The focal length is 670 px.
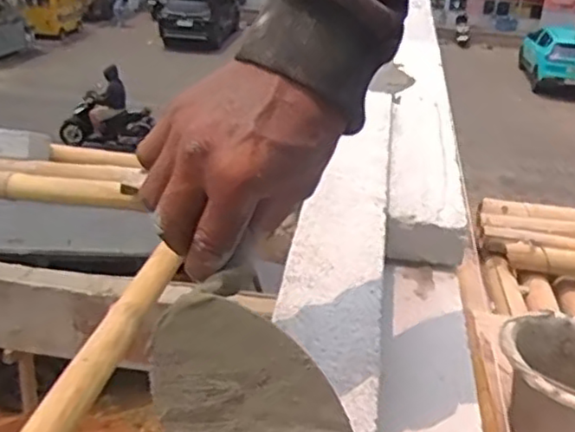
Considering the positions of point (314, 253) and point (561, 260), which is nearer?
point (314, 253)

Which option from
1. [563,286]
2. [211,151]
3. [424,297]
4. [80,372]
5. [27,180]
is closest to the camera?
[211,151]

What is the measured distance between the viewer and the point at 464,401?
45.6 cm

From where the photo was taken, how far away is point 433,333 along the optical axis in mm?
526

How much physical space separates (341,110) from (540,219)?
5.076 ft

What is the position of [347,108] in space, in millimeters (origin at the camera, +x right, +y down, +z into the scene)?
(32, -56, 350)

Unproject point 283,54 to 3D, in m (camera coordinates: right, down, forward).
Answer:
(-0.002, -0.081, 0.337)

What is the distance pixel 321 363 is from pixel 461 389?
121 millimetres

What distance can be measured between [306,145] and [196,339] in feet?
0.361

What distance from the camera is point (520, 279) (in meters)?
1.590

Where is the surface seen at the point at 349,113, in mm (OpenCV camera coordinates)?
(33, -54, 352)

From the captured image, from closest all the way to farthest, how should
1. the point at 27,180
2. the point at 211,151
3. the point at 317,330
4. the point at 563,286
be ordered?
the point at 211,151, the point at 317,330, the point at 563,286, the point at 27,180

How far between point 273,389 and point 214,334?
0.038 m

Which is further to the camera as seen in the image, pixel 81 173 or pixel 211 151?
pixel 81 173

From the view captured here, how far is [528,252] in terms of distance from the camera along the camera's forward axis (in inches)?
63.85

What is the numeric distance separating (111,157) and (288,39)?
161.2cm

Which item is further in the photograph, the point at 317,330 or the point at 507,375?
the point at 507,375

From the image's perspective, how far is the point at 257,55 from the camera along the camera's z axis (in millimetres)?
346

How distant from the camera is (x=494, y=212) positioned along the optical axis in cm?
180.7

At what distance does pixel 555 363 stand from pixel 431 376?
2.562 feet

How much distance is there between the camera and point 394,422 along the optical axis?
0.436m

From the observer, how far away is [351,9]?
33.3 cm

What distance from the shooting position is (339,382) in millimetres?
399
